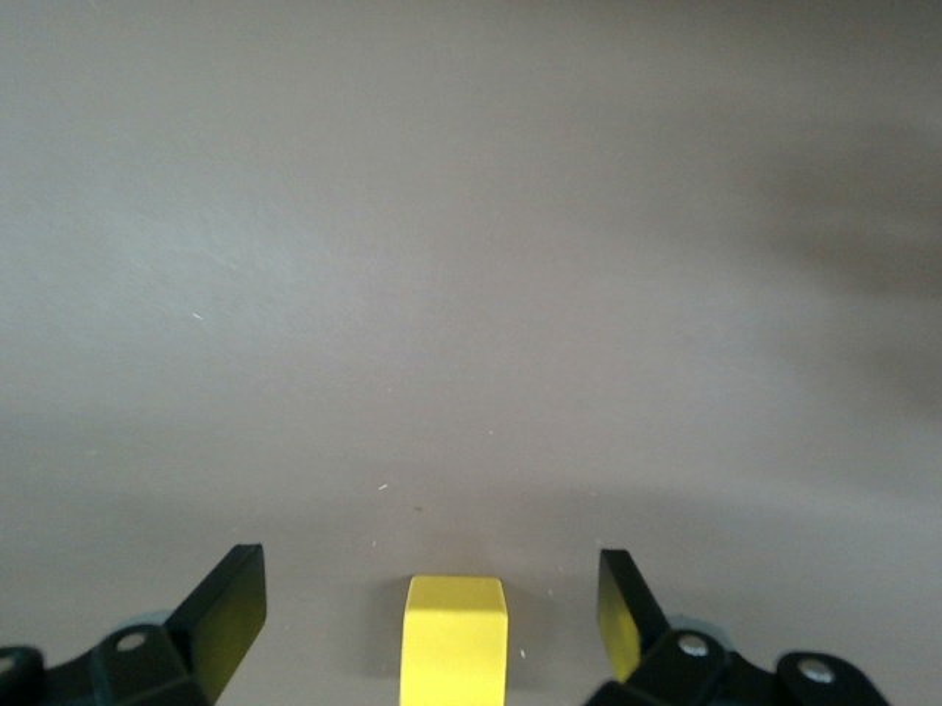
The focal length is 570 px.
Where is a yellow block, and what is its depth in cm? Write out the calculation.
Position in the image: (457, 614)
Endpoints: (402, 640), (507, 640)
Span in the image = 507 - 402 = 105 px
True span ≈ 4.9 cm
Depth = focal length · true span / span in the image = 570 · 4.9 / 105 = 26.6 cm
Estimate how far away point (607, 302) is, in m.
0.318
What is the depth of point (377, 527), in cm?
31.5
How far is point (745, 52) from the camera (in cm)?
32.2
